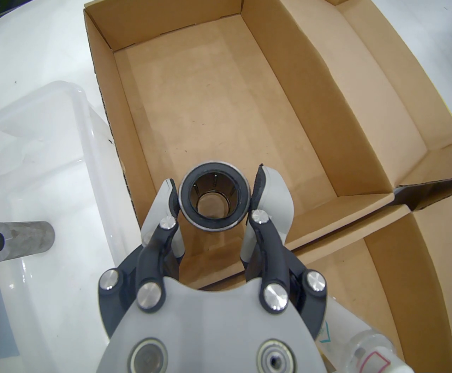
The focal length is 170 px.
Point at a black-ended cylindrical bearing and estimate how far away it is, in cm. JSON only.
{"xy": [215, 210], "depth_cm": 19.3}
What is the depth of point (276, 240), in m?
0.078
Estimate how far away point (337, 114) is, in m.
0.164
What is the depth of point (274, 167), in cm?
20.5
